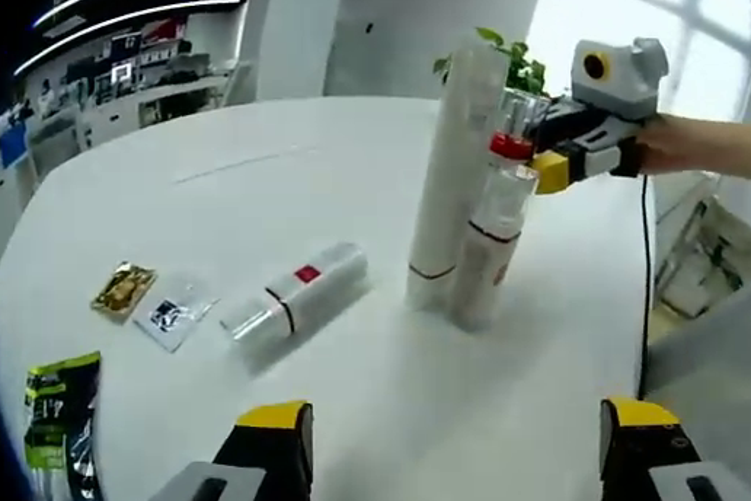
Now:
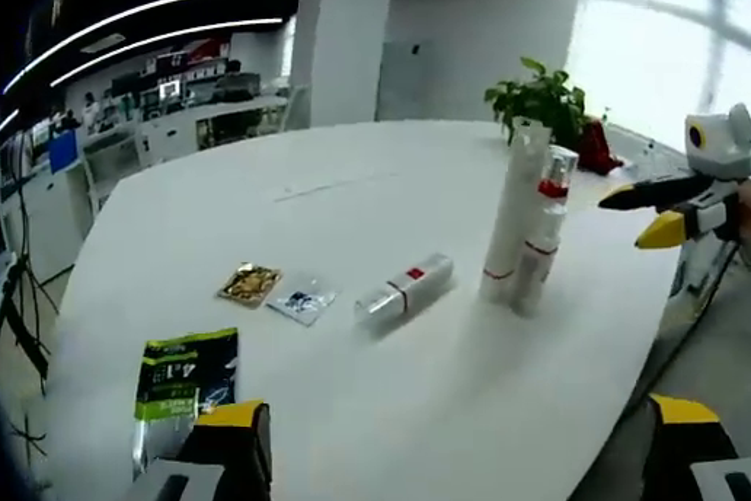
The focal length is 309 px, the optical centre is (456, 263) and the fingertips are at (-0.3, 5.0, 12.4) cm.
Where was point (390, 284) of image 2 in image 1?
[270, 292]
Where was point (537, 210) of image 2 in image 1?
[489, 175]
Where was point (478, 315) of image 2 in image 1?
[401, 331]
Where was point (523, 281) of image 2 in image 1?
[468, 282]
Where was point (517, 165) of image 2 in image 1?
[456, 103]
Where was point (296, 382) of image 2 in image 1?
[151, 434]
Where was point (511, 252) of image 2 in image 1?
[449, 239]
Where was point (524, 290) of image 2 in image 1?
[470, 295]
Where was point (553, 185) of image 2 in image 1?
[513, 142]
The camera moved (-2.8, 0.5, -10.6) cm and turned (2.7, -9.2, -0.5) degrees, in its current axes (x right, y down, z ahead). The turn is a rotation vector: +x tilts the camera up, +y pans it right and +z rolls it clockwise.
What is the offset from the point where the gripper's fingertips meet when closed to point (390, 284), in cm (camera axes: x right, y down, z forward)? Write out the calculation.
In image 1: (270, 292)
Lens distortion: too large to triangulate
Depth by eye ~ 29.6 cm
Right of the camera = (x - centre x) * depth / focal length = (390 - 456) * 29.6 / 309 = -6.3 cm
Down from the camera = (y - centre y) * depth / focal length = (284 - 263) * 29.6 / 309 = 2.0 cm
From the fingertips = (right, down, depth) - fingertips = (-6.3, 2.0, 29.6) - (-0.3, 5.0, 12.4) = (-6.0, -3.0, 17.2) cm
Would the fingertips close on that exact spot? no
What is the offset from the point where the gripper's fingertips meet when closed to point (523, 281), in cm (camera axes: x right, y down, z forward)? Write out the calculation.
In image 1: (468, 282)
Lens distortion: small
Corrected for the turn = (468, 282) rotated by (-2.7, 9.2, 0.5) degrees = (518, 298)
Shift in y = 298 - 281 = 17 px
Pixels from centre = 298 - 263 = 35 px
Depth = (focal length * move down - pixels from centre * move ahead) / shift = (309 * 0.5 - 35 * (-10.6)) / 17 = (154.5 - (-371)) / 17 = 525.5 / 17 = 30.9 cm
Right of the camera = (x - centre x) * depth / focal length = (523 - 456) * 30.9 / 309 = 6.7 cm
Down from the camera = (y - centre y) * depth / focal length = (281 - 263) * 30.9 / 309 = 1.8 cm
From the fingertips = (right, down, depth) - fingertips = (6.7, 1.8, 30.9) - (-0.3, 5.0, 12.4) = (7.0, -3.2, 18.5) cm
Would the fingertips close on that exact spot? no
